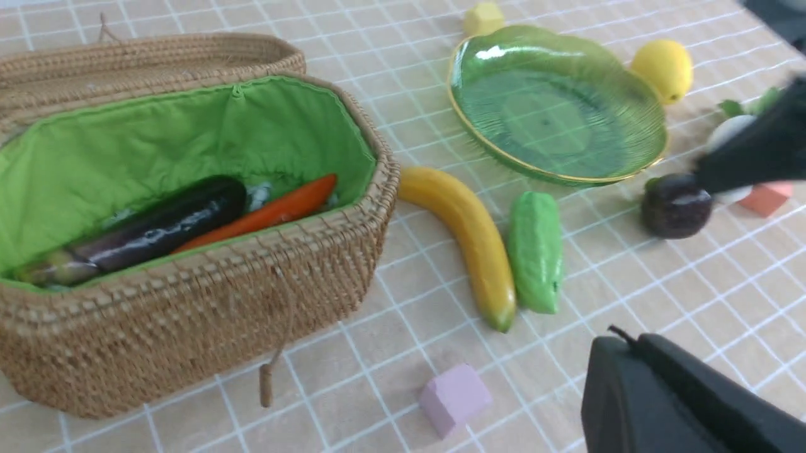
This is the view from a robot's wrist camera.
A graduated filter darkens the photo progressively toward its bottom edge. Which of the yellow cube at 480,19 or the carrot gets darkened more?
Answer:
the carrot
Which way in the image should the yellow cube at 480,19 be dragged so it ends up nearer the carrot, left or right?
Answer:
left
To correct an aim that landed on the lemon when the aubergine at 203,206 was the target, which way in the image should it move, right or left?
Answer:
left
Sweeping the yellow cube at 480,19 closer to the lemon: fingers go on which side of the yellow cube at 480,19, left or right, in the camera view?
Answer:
left
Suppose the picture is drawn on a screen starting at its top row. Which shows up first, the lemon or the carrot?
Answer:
the lemon
